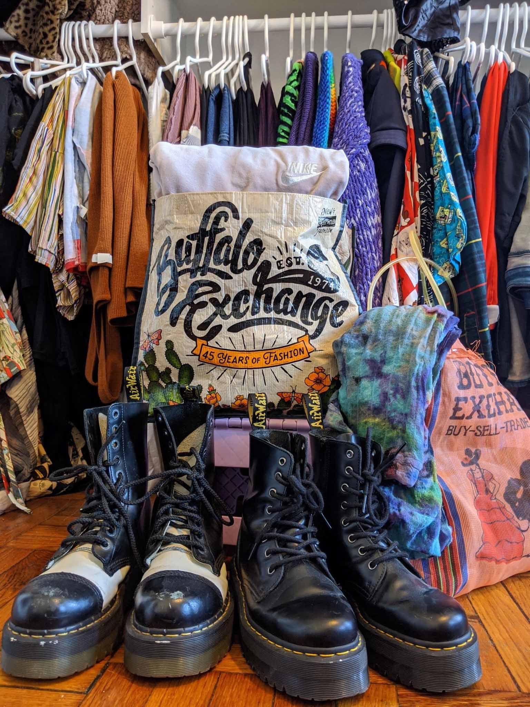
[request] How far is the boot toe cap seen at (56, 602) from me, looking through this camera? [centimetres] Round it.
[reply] Around 57 centimetres
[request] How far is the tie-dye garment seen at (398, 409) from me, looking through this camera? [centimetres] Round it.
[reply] Around 75 centimetres
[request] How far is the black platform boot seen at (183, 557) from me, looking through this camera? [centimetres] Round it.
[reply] Around 63 centimetres
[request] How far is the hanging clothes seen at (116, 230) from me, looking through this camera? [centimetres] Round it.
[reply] Around 102 centimetres
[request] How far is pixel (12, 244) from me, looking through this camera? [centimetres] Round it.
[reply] Around 109 centimetres
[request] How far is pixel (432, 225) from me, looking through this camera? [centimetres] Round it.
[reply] Around 101 centimetres
